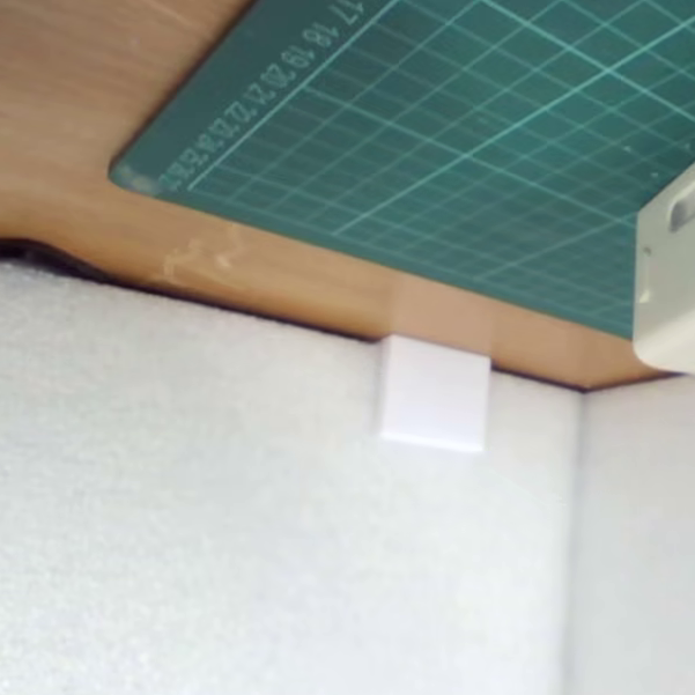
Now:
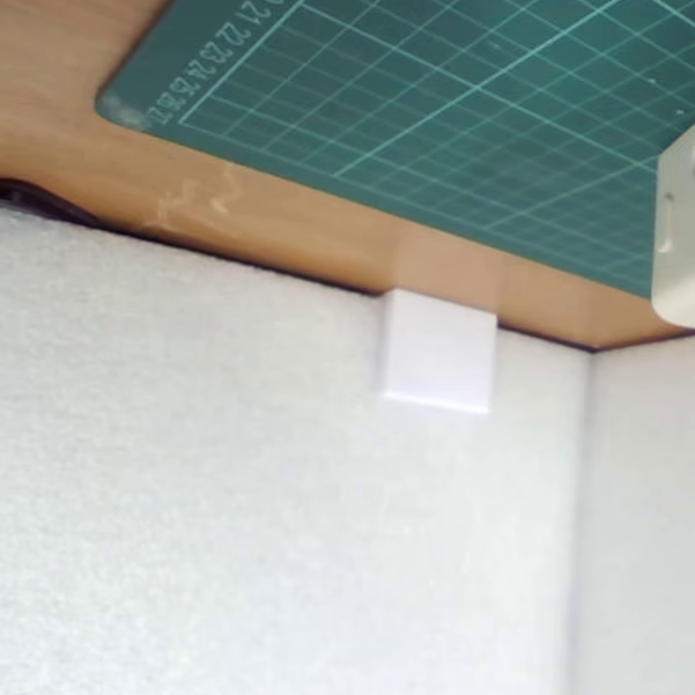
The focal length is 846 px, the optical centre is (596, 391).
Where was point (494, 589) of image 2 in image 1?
[490, 624]
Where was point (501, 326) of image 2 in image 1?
[494, 369]
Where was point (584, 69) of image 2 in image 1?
[564, 139]
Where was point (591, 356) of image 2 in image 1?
[582, 396]
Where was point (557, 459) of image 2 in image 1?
[551, 495]
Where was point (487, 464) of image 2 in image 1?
[482, 501]
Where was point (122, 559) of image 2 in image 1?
[128, 600]
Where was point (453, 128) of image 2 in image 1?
[445, 190]
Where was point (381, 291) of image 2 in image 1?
[378, 338]
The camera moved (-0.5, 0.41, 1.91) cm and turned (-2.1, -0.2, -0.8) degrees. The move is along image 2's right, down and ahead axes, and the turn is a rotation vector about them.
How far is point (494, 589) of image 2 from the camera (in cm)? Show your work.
Match in image 1: (490, 624)
Lens distortion: small
With the camera's turn undone = (490, 624) rotated by (2.1, 0.2, 0.8) degrees = (491, 589)
Shift in x = 491 − 494 = -3 px, too small to triangulate
Depth by eye ≈ 57.8 cm
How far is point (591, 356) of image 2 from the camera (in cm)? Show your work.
Match in image 1: (582, 396)
Lens distortion: small
With the camera's turn undone = (582, 396) rotated by (2.1, 0.2, 0.8) degrees = (585, 365)
Shift in y = 365 − 356 = 9 px, too small to triangulate
Depth by eye ≈ 65.7 cm
